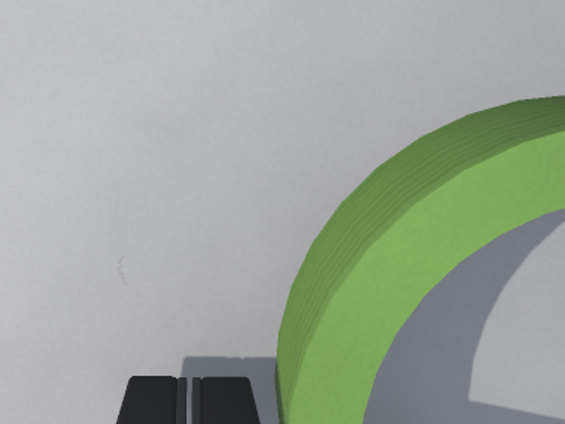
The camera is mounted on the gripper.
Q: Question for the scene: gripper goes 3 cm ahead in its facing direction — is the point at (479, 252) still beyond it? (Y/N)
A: N
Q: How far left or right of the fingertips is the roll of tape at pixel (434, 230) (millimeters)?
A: right: 34 mm
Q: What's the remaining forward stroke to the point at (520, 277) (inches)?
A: 0.4 in
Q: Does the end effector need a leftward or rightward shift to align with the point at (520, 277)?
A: right
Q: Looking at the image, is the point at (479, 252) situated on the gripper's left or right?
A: right
